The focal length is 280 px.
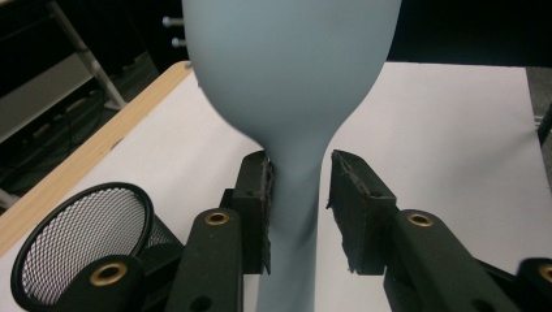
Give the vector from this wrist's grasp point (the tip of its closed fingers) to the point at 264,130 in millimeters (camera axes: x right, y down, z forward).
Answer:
(-13, -15, -30)

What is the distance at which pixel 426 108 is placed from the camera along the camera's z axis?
0.351m

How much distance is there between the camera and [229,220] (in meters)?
0.069

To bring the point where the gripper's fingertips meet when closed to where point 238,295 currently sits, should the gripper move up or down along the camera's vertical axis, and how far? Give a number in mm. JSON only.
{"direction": "down", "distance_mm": 17}

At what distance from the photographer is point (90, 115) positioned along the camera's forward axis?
1.748 metres

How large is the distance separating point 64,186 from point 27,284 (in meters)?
0.271

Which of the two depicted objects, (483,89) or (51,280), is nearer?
(51,280)

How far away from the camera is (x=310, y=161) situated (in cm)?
8.7

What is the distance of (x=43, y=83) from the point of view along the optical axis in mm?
1423

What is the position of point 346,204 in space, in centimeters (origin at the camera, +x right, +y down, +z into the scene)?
(2.1, 1.5, 8.5)

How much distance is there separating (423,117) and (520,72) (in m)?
0.154

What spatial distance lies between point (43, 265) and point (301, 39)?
22.7cm

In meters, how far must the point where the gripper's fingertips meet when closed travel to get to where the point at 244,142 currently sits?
0.258

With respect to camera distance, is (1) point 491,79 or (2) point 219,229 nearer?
(2) point 219,229

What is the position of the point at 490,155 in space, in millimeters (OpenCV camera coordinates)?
(221, -1, 290)

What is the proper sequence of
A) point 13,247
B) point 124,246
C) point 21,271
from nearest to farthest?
1. point 21,271
2. point 124,246
3. point 13,247

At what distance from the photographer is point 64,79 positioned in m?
1.499

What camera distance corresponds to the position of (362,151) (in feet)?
1.056

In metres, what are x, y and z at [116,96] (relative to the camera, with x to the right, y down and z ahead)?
(-0.961, -0.358, 1.693)

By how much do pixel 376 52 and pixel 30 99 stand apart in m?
1.830

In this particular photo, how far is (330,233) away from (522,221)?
0.538 feet

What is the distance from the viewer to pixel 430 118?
33.8 cm

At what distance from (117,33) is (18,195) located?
3.303 ft

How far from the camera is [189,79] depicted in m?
0.501

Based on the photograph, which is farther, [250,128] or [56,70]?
[56,70]

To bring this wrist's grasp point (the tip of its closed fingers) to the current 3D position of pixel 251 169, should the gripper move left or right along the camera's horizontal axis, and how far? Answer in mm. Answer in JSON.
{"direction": "left", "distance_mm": 17}

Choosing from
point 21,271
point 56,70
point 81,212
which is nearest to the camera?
point 21,271
